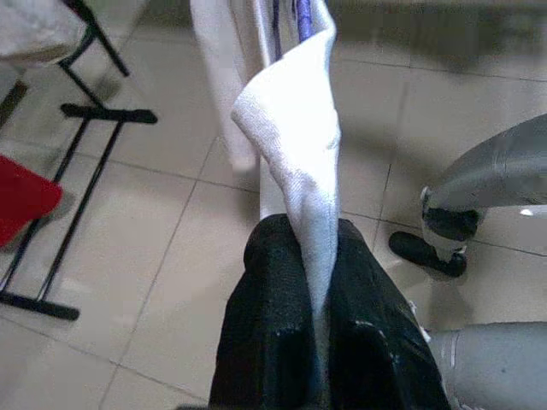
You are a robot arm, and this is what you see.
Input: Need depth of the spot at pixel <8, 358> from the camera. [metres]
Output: The distance from the camera to the spot at pixel <8, 358> is 0.946 metres.
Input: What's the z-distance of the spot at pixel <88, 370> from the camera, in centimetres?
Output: Along the camera's viewing axis, the spot at pixel <88, 370> is 90.9 centimetres out.
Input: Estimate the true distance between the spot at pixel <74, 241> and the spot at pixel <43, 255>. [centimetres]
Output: Taking depth into account, the spot at pixel <74, 241> and the spot at pixel <43, 255> are 10.9 centimetres apart.
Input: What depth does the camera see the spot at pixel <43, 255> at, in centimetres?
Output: The camera sees the spot at pixel <43, 255> at a depth of 103.8 centimetres.
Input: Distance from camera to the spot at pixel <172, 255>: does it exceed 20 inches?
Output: Yes
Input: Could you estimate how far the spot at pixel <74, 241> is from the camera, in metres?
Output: In this image, the depth of the spot at pixel <74, 241> is roughly 1.032 metres.
